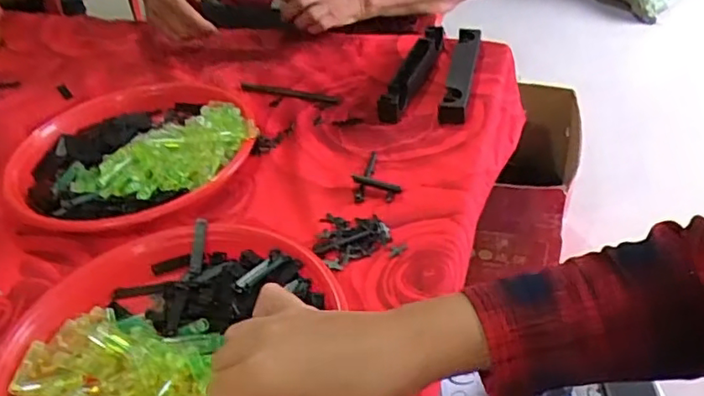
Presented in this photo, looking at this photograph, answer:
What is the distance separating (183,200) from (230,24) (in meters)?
0.369

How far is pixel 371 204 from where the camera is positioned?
569 mm

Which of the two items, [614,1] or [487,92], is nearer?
[487,92]

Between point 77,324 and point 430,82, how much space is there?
0.477 m

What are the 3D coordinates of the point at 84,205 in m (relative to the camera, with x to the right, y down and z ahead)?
(-0.253, 0.007, 0.577)

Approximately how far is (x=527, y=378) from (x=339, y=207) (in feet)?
0.870

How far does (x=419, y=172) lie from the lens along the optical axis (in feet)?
1.975

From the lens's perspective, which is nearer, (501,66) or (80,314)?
(80,314)

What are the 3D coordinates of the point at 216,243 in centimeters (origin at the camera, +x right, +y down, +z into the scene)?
(-11.9, 4.0, 53.0)

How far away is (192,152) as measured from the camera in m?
0.606

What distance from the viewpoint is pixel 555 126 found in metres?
1.179

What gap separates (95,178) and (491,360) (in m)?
0.433

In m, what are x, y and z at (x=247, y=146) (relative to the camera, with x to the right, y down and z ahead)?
(-0.107, -0.053, 0.620)

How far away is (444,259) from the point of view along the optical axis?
0.513 m

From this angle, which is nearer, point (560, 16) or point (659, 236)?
point (659, 236)

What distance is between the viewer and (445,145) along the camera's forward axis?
0.639 metres

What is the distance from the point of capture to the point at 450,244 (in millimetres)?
527

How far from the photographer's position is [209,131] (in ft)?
2.027

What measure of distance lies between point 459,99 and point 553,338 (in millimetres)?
393

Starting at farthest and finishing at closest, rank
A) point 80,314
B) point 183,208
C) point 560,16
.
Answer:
point 560,16 > point 183,208 > point 80,314

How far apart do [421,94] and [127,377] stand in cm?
45.2

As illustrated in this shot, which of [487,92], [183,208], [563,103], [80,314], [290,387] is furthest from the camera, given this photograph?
[563,103]

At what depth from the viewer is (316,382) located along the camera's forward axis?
1.098ft
